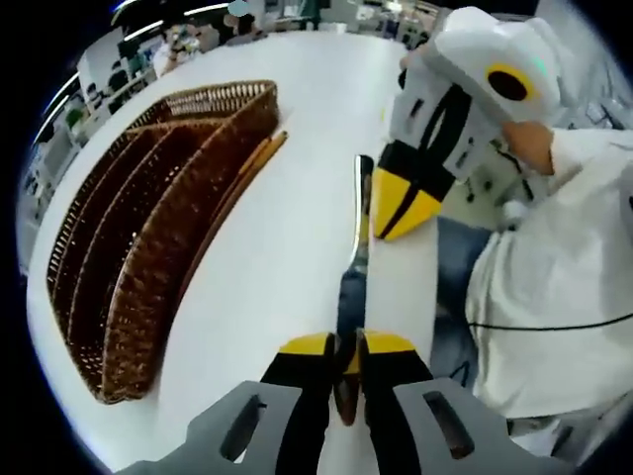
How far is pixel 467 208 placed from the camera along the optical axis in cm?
117.2

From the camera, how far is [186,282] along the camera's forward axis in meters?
0.127

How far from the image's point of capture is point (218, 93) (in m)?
0.201

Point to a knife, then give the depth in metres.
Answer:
(354,258), 0.148 metres

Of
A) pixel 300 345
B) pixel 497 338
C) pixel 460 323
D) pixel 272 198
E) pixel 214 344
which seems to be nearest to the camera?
pixel 300 345

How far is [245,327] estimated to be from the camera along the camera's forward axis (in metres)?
0.122

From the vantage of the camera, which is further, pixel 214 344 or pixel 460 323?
pixel 460 323

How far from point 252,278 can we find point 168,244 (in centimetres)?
6.9

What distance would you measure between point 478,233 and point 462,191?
3.427 feet

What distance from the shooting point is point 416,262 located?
0.499ft

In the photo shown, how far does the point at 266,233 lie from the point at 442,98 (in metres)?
0.158

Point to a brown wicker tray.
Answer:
[148,227]

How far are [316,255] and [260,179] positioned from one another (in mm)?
92

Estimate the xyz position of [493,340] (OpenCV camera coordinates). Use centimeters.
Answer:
(24.4, 15.1, 23.2)

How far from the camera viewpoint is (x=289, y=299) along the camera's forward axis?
13.3 cm

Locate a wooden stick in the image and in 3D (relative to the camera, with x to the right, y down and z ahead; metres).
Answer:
(247, 178), at (-0.081, -0.060, 0.172)

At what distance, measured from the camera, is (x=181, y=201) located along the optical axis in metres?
0.118

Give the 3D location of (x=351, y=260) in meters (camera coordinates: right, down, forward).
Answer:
(0.011, 0.012, 0.147)

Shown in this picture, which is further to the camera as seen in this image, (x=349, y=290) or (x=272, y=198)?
(x=272, y=198)

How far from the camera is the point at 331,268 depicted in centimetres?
14.5
